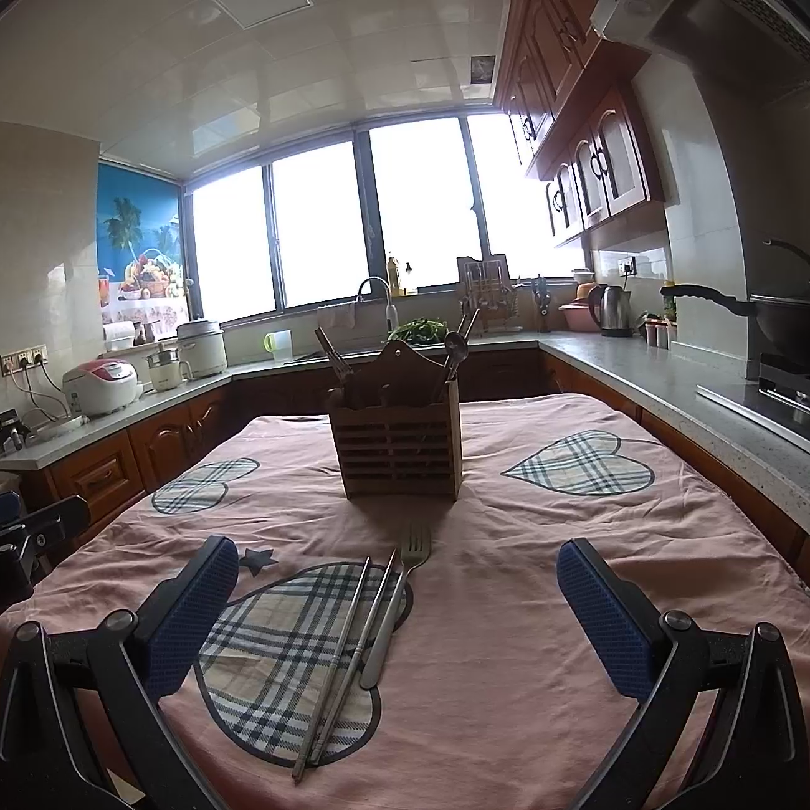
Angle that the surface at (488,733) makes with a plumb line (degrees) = 90
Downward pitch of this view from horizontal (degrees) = 14
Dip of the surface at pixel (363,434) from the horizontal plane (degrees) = 90
